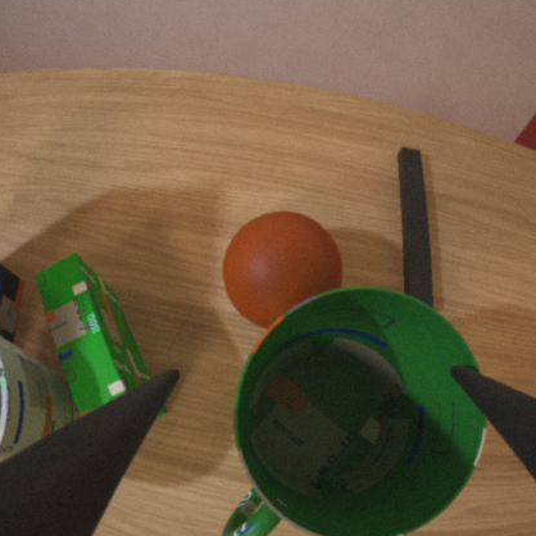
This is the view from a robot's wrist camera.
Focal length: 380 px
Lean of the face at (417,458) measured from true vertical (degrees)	2°
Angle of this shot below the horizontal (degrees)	67°
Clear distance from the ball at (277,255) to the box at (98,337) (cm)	7.1 centimetres
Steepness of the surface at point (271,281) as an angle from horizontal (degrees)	35°
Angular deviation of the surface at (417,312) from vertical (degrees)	0°
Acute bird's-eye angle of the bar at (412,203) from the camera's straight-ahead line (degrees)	4°
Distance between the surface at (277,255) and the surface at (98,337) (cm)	10.4 centimetres
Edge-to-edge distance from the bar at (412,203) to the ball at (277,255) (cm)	5.9 centimetres
